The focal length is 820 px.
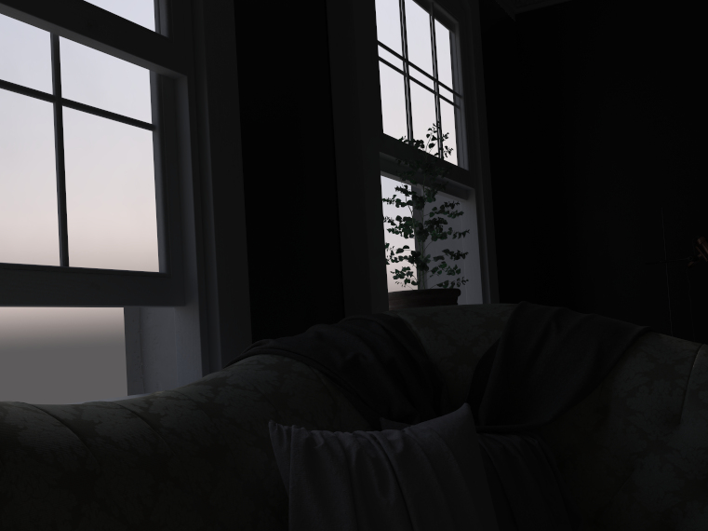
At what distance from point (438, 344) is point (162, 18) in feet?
4.26

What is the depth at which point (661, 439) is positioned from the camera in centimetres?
219

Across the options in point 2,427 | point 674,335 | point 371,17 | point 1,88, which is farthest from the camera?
point 674,335

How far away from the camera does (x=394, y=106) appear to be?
412cm

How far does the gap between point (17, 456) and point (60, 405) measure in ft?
0.97

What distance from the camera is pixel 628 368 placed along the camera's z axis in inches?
90.3

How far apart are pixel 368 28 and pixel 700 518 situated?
2.53m

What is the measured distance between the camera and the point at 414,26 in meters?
4.46

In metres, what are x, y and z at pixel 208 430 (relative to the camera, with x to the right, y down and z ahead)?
(-0.30, 0.34, 1.68)

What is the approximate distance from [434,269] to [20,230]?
2.34m

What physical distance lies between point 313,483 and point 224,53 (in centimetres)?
162

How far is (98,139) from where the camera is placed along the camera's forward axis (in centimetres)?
231

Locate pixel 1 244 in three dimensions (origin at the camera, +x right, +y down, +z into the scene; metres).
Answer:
(-0.86, -0.05, 1.98)

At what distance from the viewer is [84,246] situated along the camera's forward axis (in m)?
2.22

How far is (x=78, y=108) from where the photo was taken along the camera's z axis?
225 cm

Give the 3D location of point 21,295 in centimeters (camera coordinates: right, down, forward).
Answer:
(-81, 7, 198)

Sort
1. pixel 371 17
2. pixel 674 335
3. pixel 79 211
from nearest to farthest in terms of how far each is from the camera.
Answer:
pixel 79 211, pixel 371 17, pixel 674 335

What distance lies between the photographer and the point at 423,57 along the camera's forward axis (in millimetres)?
4547

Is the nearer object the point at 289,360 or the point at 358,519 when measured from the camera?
the point at 358,519

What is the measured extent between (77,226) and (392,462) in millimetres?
1106

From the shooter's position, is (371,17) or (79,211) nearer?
(79,211)

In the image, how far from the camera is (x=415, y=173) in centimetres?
407

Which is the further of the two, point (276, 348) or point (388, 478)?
point (276, 348)
